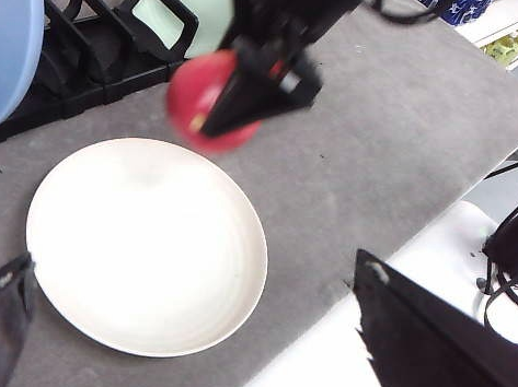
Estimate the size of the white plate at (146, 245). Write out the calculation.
Real size ≈ 20.0 cm
Edge pixels: (29, 247), (265, 247)
Size in pixels = 265 - 29 = 236 px
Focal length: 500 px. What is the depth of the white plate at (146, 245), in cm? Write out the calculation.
Distance = focal length × real size / size in pixels = 500 × 20.0 / 236 = 42.4 cm
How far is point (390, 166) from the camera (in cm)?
60.7
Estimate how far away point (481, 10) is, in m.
1.809
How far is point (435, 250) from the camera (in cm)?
53.7
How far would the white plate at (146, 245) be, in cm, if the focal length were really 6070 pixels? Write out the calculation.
Distance = focal length × real size / size in pixels = 6070 × 20.0 / 236 = 514.4 cm
